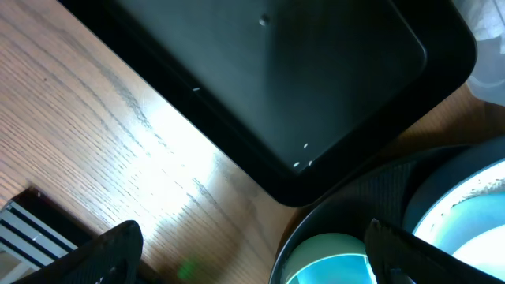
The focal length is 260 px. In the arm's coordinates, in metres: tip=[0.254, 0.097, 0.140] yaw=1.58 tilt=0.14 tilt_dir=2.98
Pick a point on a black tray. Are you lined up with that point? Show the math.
Black tray: pixel (288, 74)
Going straight down, the gripper lands at: (249, 127)
Offset right in the picture ≈ 0.034 m
Offset up in the picture ≈ 0.049 m
Picture right, in the arm's axes = (cos(yaw), sin(yaw)) = (cos(1.58), sin(1.58)) = (-0.009, 1.000)
Picture up, in the arm's axes = (-sin(yaw), cos(yaw)) = (-1.000, -0.009)
Move = offset right × picture right + offset up × picture up = 0.034 × (-0.009, 1.000) + 0.049 × (-1.000, -0.009) = (-0.049, 0.034) m
Target = tip + move = (0.254, 0.097) + (-0.049, 0.034) = (0.205, 0.131) m
Length of the move = √((-0.049)² + 0.034²) = 0.060 m
Lined up (within 0.02 m)? 0.060 ≥ 0.02, so no
